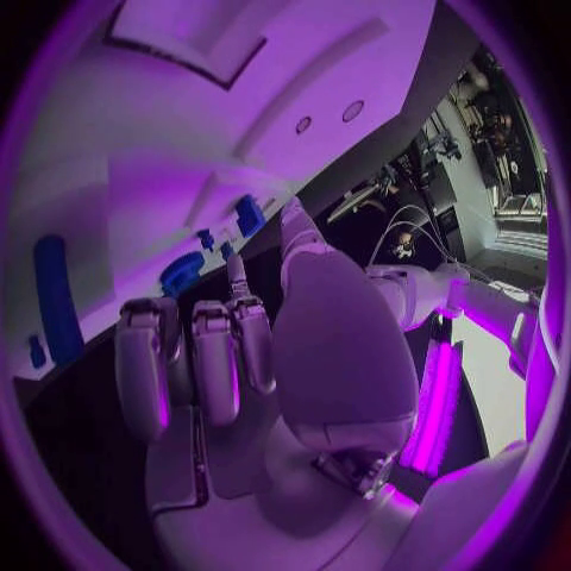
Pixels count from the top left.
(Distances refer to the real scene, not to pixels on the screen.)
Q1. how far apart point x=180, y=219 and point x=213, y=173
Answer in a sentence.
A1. distance from point x=180, y=219 to point x=213, y=173 is roughly 4.2 cm

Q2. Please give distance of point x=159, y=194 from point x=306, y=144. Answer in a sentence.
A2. distance from point x=159, y=194 to point x=306, y=144 is roughly 11.3 cm

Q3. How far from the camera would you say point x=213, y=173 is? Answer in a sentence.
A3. From where the picture was taken, point x=213, y=173 is about 9.1 cm away.

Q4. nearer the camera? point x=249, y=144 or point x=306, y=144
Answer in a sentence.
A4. Of the two, point x=249, y=144 and point x=306, y=144, the one nearest the camera is point x=249, y=144.

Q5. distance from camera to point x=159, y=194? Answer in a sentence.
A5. The distance from the camera to point x=159, y=194 is 7.3 cm.

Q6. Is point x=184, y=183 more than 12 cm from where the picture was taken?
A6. no

